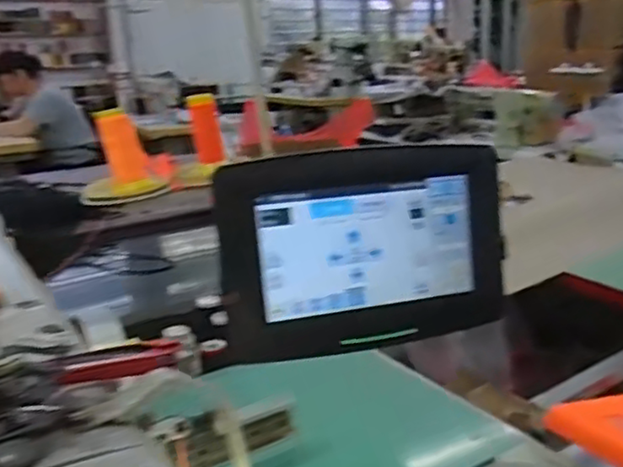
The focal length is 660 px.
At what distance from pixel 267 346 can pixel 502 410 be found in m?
0.92

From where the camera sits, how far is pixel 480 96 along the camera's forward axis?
260.3 cm

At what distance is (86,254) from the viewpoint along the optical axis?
149.8 cm

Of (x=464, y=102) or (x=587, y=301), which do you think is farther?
(x=464, y=102)

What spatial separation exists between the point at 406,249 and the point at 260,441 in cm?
24.9

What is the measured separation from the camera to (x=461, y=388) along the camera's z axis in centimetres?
129.5

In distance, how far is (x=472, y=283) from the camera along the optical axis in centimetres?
47.5

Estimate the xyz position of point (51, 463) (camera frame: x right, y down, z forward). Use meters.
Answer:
(-0.073, 0.065, 0.189)

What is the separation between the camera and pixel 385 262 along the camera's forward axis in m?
0.46

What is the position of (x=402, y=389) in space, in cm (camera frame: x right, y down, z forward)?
(9.3, 15.9, 66.1)

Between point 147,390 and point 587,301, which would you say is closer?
point 147,390

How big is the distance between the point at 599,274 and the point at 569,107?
63.5 centimetres

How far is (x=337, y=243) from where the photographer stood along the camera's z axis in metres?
0.45

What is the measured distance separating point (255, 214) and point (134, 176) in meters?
0.56

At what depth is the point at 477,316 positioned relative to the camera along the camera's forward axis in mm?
496

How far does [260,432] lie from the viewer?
0.59 meters

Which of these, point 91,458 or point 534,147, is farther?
point 534,147

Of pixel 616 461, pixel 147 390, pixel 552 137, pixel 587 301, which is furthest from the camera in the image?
pixel 552 137

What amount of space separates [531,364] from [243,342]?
41.37 inches

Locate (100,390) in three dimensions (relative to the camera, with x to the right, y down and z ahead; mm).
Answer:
(-72, 54, 229)

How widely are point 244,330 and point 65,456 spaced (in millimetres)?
250

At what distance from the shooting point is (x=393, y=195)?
1.483 ft

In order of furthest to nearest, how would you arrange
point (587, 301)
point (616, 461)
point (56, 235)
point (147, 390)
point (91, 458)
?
1. point (56, 235)
2. point (587, 301)
3. point (616, 461)
4. point (147, 390)
5. point (91, 458)
